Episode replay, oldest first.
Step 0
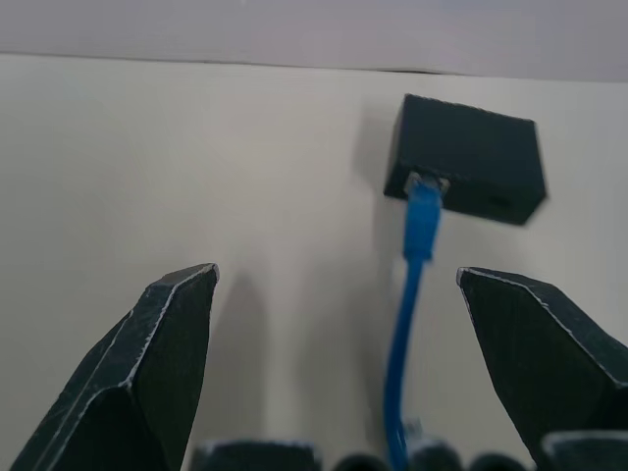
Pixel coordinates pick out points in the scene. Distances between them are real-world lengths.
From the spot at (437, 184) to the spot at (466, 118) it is 3.5 cm.
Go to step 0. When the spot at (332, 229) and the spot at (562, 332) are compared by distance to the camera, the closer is the spot at (562, 332).
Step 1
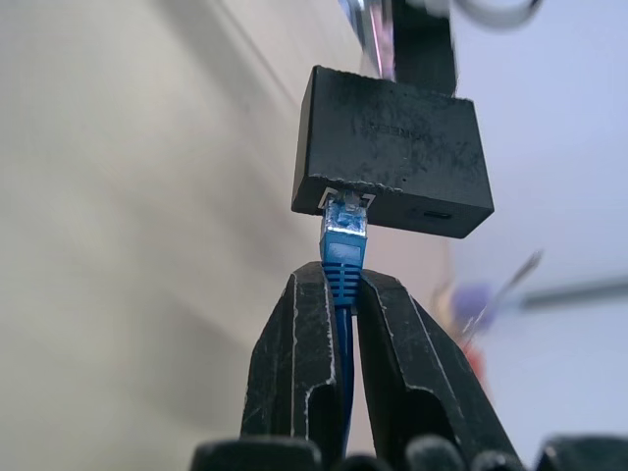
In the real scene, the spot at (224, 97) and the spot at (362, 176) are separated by 20.9 cm, point to point.
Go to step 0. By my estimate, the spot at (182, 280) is 8.0 cm from the camera.
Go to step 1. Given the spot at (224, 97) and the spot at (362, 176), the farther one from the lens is the spot at (224, 97).
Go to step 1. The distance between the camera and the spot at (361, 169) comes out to 10.6 cm.
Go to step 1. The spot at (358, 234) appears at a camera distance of 10.7 cm.
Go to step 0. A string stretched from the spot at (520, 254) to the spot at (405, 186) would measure 4.9 cm.
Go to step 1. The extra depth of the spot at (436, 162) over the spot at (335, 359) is 5.1 cm.
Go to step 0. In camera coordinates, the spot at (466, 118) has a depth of 15.1 cm.
